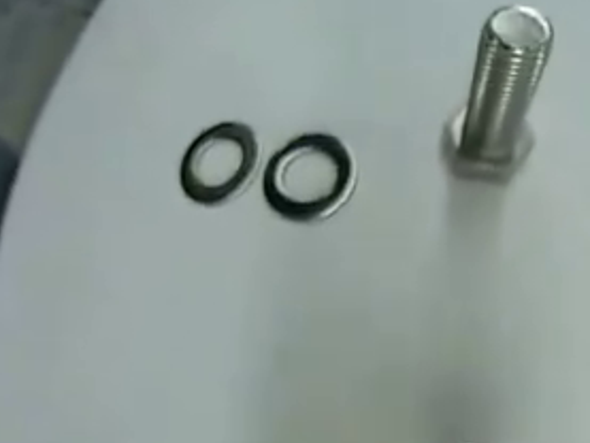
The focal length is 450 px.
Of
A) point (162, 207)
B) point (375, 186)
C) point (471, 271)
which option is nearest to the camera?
point (471, 271)

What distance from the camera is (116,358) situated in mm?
166

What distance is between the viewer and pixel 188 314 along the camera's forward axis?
0.534 feet

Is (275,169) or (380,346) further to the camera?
(275,169)

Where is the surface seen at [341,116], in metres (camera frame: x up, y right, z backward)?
(0.041, 0.017, -0.174)

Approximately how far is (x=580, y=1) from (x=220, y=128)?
0.178 metres

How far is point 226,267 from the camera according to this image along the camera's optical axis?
0.165 metres

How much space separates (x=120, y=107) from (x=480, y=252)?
7.18 inches

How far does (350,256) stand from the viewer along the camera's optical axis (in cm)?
15.3

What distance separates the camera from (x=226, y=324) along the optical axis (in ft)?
0.515

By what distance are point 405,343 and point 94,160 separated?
0.546 ft

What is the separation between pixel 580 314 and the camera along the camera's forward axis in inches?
4.89

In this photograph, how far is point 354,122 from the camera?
0.564ft

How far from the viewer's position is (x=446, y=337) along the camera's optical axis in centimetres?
13.5

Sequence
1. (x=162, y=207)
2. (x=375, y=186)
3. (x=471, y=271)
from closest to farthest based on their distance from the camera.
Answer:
(x=471, y=271), (x=375, y=186), (x=162, y=207)

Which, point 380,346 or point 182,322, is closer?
point 380,346

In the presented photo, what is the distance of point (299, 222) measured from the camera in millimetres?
163

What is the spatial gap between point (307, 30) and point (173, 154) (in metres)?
0.080

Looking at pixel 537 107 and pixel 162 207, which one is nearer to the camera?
pixel 537 107

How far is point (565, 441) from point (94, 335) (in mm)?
182

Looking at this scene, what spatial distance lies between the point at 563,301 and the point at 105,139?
211 mm

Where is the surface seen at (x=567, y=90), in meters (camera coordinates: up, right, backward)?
(0.058, 0.105, -0.155)

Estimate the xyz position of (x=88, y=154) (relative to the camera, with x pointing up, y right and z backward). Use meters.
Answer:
(0.035, -0.106, -0.209)
